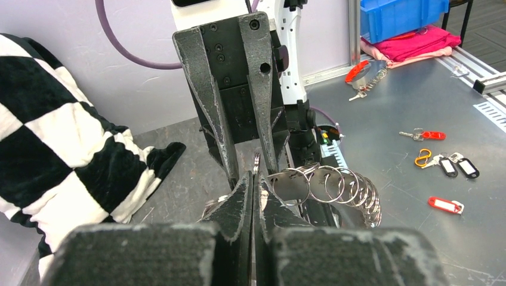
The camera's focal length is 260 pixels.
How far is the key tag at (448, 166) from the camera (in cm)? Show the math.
Real size ≈ 4.4 cm
Edges: (443, 157), (454, 177)
Apparent size = √((454 - 443)² + (177 - 157)²) = 23 px
Distance from the camera = focal length · real size / apparent size = 260 · 4.4 / 23 = 49.7 cm
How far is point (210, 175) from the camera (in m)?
0.70
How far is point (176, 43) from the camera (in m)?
0.18
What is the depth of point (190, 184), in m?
0.70
